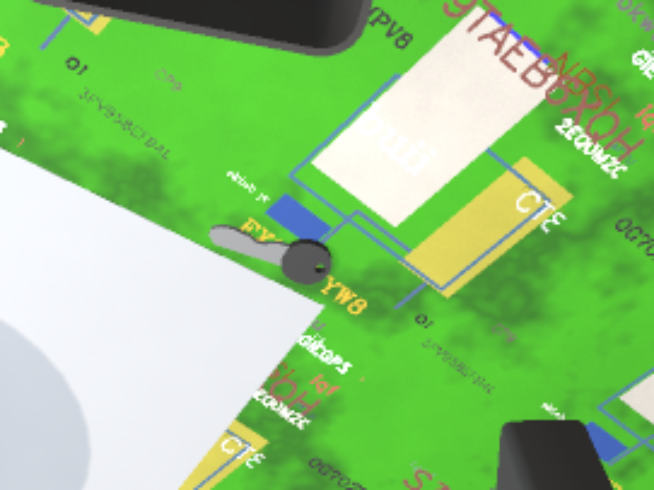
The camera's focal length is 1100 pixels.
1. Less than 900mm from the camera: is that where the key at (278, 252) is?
yep
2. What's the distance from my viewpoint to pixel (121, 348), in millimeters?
427mm
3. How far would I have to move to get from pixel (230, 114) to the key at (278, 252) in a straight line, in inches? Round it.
2in
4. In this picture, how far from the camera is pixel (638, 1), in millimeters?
345mm
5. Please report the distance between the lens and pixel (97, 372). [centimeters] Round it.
43cm
